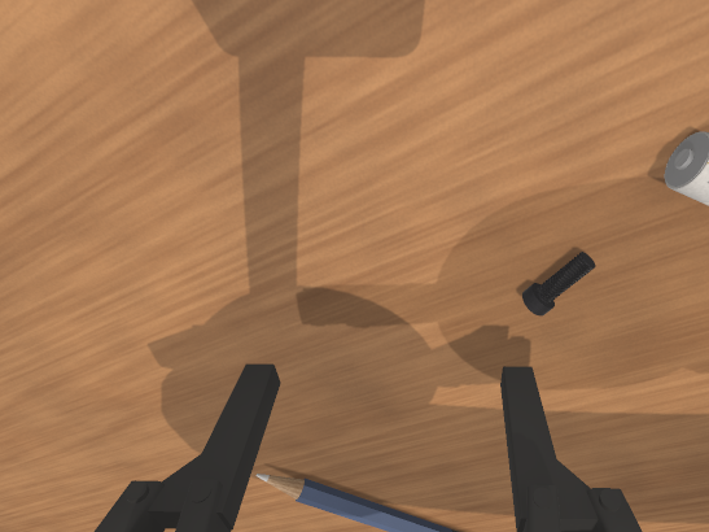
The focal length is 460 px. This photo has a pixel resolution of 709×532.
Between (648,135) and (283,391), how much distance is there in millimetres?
158

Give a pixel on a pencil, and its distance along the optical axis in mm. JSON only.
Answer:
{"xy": [371, 514], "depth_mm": 239}

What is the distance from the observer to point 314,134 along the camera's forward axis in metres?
0.12

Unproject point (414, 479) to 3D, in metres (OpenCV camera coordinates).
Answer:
(0.030, 0.103, 0.225)

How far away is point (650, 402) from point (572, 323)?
5.5cm

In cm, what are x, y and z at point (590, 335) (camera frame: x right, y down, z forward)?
(7.9, 2.3, 14.5)

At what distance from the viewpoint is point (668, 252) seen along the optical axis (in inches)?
4.70

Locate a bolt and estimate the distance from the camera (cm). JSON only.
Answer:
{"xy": [556, 284], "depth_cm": 12.6}

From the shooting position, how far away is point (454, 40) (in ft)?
0.32

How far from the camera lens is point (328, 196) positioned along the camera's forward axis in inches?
5.16

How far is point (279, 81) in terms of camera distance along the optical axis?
113 millimetres

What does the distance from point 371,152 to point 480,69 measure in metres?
0.03

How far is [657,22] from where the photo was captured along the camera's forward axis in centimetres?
8.6

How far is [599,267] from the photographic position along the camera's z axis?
5.01 inches

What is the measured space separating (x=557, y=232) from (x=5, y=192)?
0.16 meters

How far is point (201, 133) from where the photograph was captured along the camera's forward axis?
12.7 centimetres
